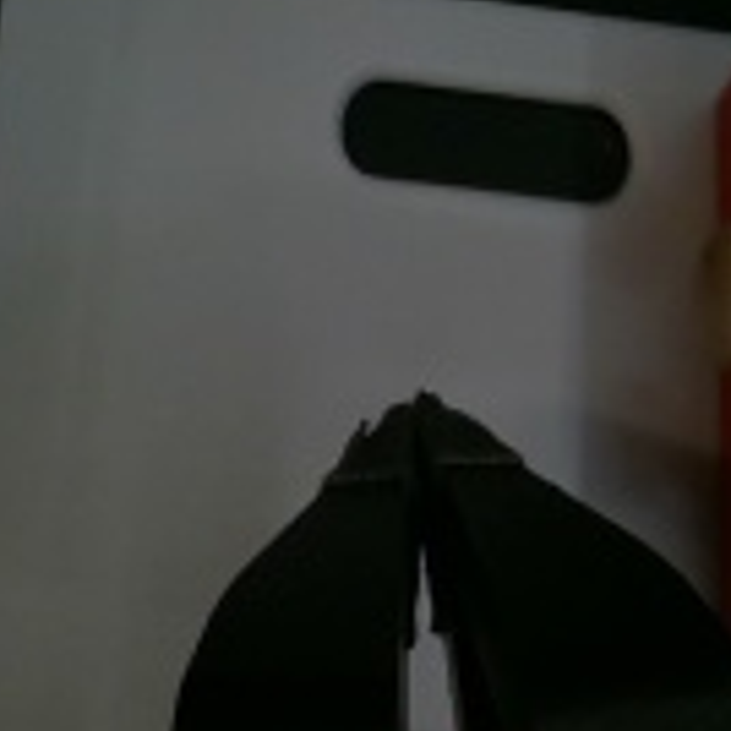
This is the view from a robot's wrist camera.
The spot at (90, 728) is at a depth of 19.4 centimeters.
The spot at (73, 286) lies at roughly 20.9 centimeters from the camera.
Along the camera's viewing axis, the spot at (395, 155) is 21.7 centimeters out.
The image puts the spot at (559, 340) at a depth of 21.1 centimeters.
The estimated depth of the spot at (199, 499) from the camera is 20.2 centimeters.
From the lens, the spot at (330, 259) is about 21.2 centimeters away.
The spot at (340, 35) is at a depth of 22.1 centimeters.
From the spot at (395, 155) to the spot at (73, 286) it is 8.4 centimeters.
